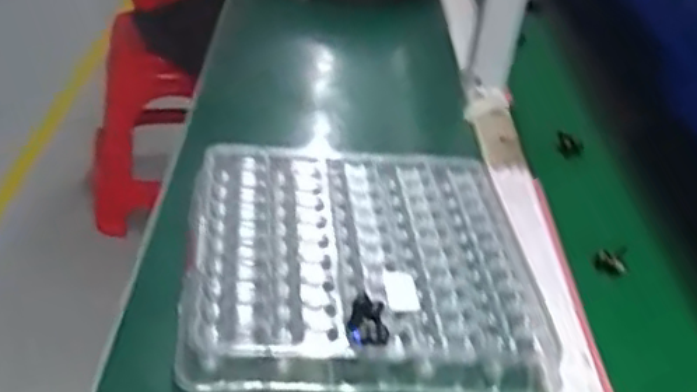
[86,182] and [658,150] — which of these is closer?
[658,150]

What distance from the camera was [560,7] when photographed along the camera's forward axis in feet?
4.044

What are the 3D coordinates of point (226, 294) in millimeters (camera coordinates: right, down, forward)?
(-88, 71, 588)

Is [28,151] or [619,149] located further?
[28,151]

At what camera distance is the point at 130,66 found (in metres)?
1.655

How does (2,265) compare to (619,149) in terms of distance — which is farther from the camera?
(2,265)

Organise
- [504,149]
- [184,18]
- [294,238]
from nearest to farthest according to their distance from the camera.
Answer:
[294,238] → [504,149] → [184,18]

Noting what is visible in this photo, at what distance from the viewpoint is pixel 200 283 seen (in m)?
0.577

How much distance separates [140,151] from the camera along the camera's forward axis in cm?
189.2

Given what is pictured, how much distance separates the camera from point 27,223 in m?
1.931

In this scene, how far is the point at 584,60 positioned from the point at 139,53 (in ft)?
3.035

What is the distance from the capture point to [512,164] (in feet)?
2.627

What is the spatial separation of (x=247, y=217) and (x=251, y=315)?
119mm

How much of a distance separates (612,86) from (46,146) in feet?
4.515

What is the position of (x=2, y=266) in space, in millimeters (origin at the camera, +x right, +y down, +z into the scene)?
(-814, 166, 1906)

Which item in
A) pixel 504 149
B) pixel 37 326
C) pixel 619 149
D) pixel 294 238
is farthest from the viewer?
pixel 37 326

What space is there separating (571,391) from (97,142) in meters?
1.540

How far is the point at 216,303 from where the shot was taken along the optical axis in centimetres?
57.9

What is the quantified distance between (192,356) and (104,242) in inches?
56.58

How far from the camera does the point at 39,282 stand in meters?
1.910

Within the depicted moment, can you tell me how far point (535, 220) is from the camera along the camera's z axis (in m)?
0.758

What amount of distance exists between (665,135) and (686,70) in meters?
0.073

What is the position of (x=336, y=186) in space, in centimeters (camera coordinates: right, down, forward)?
(-1.0, -0.8, 71.1)
